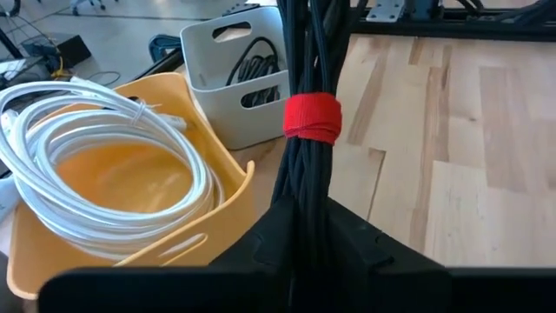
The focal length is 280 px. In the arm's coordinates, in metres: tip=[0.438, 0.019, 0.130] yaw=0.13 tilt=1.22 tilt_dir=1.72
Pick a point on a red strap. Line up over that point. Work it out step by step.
Red strap: pixel (314, 116)
Where the gripper would land: (306, 208)
Error right in the picture: about 0.004 m
Error up in the picture: about 0.007 m
Picture right, in the arm's axes = (cos(yaw), sin(yaw)) = (cos(0.13), sin(0.13)) = (0.992, 0.130)
Picture up, in the arm's axes = (-sin(yaw), cos(yaw)) = (-0.130, 0.992)
Move = error right * picture right + error up * picture up = 0.004 * (0.992, 0.130) + 0.007 * (-0.130, 0.992) = (0.003, 0.007) m
New position = tip + move = (0.438, 0.019) + (0.003, 0.007) = (0.441, 0.026) m
Length of the move = sqrt(0.003^2 + 0.007^2) = 0.008 m
Lined up before the move (within 0.02 m)? 0.008 < 0.02, so yes
